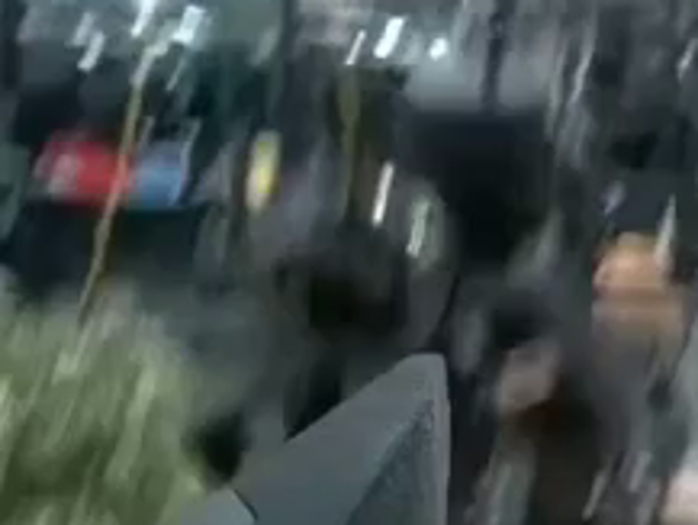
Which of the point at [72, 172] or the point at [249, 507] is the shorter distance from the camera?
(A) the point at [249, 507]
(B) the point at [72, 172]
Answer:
(A) the point at [249, 507]
